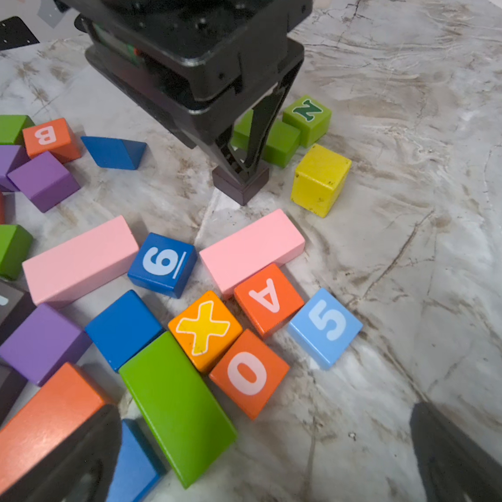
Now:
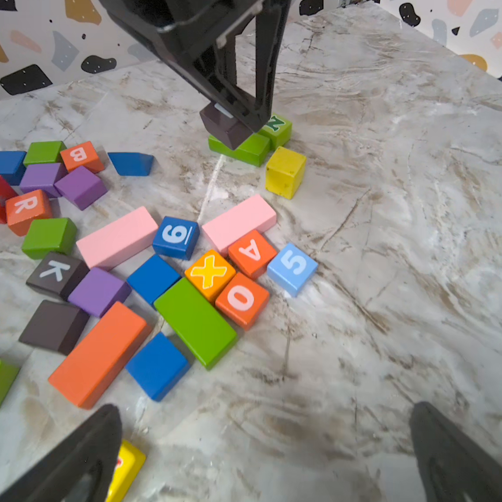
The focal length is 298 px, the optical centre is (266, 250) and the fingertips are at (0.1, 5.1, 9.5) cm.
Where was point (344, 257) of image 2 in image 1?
[397, 311]
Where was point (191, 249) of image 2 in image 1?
[183, 283]
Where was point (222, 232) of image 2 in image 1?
[227, 264]
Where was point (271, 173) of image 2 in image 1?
[302, 182]
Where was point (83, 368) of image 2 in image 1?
out of view
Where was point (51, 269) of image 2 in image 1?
out of view
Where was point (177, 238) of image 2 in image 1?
[163, 269]
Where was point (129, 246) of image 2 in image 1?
[96, 275]
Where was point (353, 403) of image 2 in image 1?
out of view
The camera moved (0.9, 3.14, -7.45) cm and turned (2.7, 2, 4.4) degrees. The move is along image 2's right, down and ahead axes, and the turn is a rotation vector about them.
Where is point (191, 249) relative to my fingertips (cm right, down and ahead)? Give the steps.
Same point in image 1: (183, 283)
Lens distortion: small
Corrected for the turn = (183, 283) rotated by (-2.7, -2, -4.4) degrees = (174, 305)
Shift in y = 305 − 249 = 56 px
Pixels from centre = 305 − 250 = 55 px
Depth = (focal length × move down − pixels from centre × move ahead) / shift = (298 × 3.14 − 55 × (-7.45)) / 56 = (935.72 − (-409.75)) / 56 = 1345.47 / 56 = 24.0 cm
Right of the camera = (x − centre x) × depth / focal length = (191 − 266) × 24.0 / 298 = -6.0 cm
Down from the camera = (y − centre y) × depth / focal length = (249 − 250) × 24.0 / 298 = -0.1 cm
Offset = (right, down, depth) − fingertips = (-6.0, -0.1, 24.0) − (0.1, 5.1, 9.5) = (-6.1, -5.2, 14.5) cm
Is that point where the fingertips would close? no
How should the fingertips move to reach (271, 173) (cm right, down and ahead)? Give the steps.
Same point in image 1: (302, 182)
Lens distortion: small, but non-square pixels can throw off triangulation
Estimated depth ≈ 27.2 cm
Right of the camera ≈ 0.5 cm
Down from the camera ≈ -6.5 cm
Offset = (right, down, depth) − fingertips = (0.5, -6.5, 27.2) − (0.1, 5.1, 9.5) = (0.4, -11.6, 17.7) cm
Is that point where the fingertips would close? no
